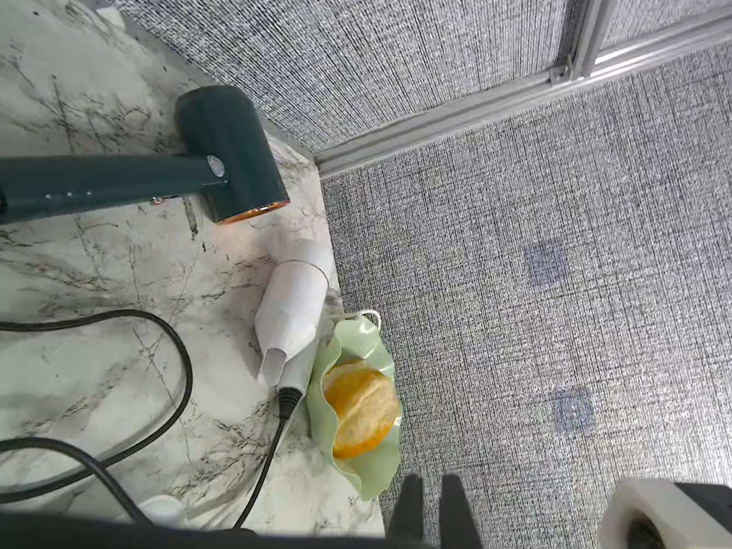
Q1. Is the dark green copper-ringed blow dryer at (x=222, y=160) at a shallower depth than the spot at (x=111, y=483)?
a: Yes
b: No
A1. b

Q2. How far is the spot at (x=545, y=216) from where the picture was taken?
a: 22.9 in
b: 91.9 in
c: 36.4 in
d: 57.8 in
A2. a

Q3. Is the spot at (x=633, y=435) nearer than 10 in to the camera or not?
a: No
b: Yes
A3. a

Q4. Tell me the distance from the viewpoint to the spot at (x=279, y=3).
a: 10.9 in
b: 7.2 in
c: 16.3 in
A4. c

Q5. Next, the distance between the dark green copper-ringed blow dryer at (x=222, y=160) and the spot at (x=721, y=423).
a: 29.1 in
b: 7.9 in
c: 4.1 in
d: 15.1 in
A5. a

